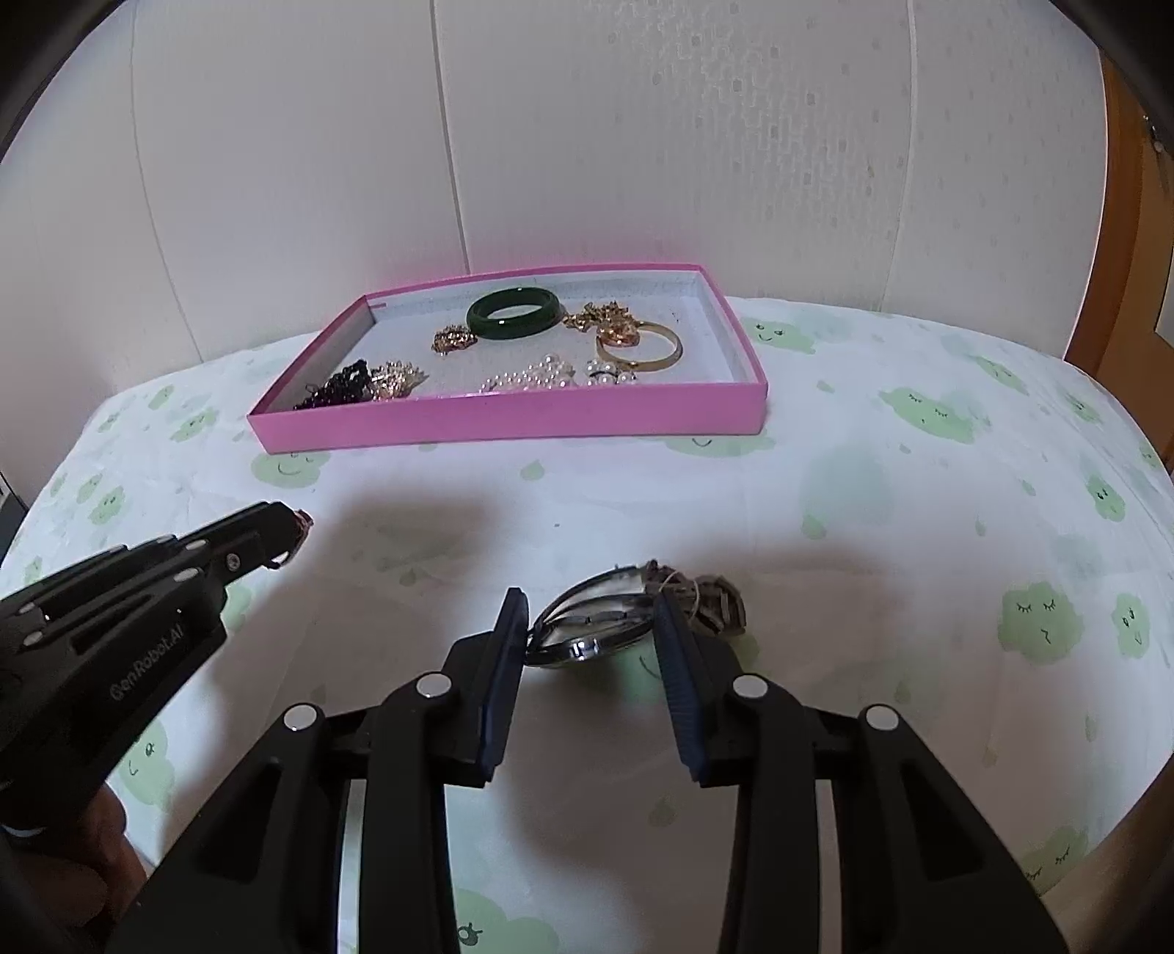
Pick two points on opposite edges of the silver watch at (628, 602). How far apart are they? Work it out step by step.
Actual size: about 2.1 cm
Endpoints: (623, 567), (636, 643)
Size in pixels = sqrt((636 - 623)^2 + (643 - 567)^2) = 77 px
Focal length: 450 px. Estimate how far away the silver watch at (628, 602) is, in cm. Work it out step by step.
Distance from the camera = focal length * actual size / size in pixels = 450 * 2.1 / 77 = 12.3 cm
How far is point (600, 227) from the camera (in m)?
0.321
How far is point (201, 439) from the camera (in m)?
0.264
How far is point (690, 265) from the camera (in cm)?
32.0
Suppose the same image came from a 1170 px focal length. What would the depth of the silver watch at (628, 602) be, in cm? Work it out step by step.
Distance from the camera = focal length * actual size / size in pixels = 1170 * 2.1 / 77 = 31.9 cm
